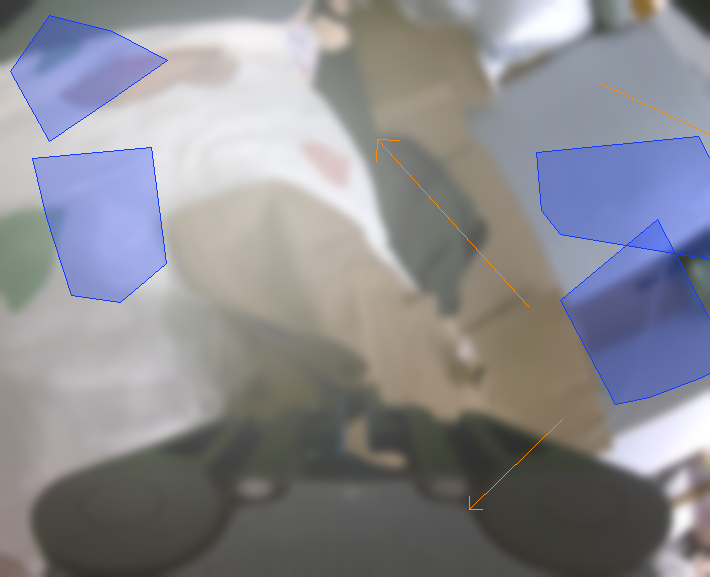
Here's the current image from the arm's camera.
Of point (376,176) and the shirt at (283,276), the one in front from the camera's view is the shirt at (283,276).
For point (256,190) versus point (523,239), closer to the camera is point (256,190).
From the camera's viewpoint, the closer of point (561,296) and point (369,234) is point (369,234).
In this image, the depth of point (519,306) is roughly 558 millimeters.
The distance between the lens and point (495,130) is 489 millimeters.
